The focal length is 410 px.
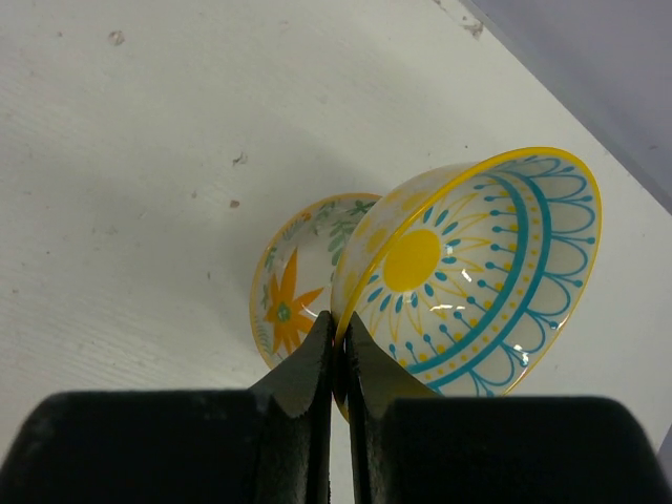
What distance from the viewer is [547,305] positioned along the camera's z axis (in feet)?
0.602

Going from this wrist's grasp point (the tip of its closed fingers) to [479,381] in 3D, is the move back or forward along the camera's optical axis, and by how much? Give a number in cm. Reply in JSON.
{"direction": "forward", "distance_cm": 3.5}

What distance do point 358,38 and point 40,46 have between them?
18.0cm

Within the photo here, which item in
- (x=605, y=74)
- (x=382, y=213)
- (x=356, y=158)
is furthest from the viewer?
(x=605, y=74)

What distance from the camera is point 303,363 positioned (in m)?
0.092

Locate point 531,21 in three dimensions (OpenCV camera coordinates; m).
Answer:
(0.137, -0.173, 0.297)

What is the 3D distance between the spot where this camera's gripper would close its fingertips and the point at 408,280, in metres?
0.050

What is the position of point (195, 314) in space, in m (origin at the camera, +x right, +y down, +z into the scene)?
(-0.093, 0.035, 0.257)

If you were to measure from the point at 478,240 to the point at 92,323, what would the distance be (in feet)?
0.713

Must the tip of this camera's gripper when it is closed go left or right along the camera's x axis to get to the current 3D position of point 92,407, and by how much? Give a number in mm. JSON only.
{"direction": "left", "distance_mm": 19}

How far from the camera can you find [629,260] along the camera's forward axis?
1.308 feet

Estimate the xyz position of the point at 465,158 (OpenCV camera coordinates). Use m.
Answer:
(0.092, -0.077, 0.314)

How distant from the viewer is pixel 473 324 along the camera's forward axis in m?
0.194

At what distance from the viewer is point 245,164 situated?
10.06 inches

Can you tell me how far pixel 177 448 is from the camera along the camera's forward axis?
0.031 meters

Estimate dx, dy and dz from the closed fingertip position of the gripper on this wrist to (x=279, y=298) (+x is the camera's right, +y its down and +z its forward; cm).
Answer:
(-3.9, 0.7, 10.8)

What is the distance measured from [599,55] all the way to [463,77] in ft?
0.322

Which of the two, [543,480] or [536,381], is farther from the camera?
[536,381]

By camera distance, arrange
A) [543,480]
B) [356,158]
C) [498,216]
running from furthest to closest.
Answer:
1. [356,158]
2. [498,216]
3. [543,480]

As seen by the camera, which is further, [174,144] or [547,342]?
[174,144]

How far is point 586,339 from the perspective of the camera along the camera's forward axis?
39.2 centimetres

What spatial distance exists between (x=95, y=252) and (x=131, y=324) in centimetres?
4.7

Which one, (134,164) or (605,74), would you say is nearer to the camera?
(134,164)

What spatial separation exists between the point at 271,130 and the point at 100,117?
0.311ft

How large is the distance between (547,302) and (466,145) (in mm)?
167

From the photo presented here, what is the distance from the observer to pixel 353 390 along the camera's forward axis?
0.250 ft

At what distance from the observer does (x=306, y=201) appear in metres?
0.273
